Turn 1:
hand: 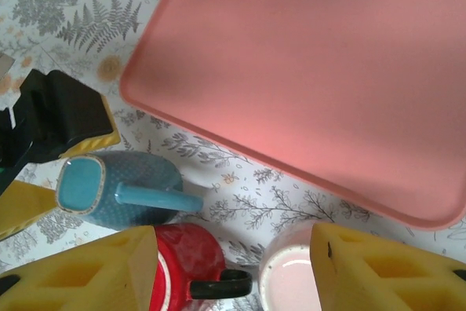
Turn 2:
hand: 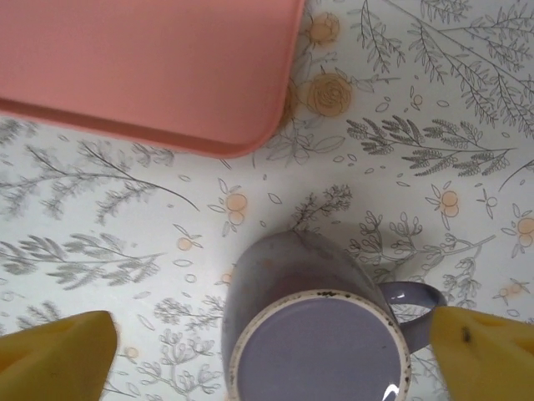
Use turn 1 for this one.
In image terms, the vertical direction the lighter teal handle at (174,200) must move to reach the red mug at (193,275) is down.
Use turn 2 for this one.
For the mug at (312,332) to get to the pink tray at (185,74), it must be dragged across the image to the left.
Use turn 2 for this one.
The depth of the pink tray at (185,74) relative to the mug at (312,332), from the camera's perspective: farther.
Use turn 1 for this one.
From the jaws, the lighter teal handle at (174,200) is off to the left as seen in the photo.
